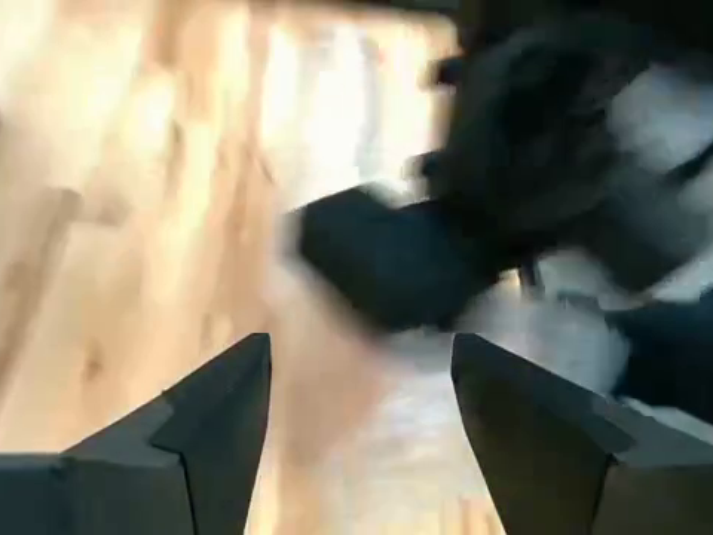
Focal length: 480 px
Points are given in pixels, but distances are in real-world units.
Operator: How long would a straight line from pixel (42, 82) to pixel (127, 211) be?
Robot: 18.7 centimetres
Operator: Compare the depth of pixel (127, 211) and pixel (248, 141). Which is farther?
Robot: pixel (248, 141)
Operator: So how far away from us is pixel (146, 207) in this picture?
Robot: 39.8 centimetres
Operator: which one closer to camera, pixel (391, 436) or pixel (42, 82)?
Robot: pixel (391, 436)
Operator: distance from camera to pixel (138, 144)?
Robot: 43.3 centimetres
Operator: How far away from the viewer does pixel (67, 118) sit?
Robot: 43.1 centimetres
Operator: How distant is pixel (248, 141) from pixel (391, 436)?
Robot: 29.9 centimetres
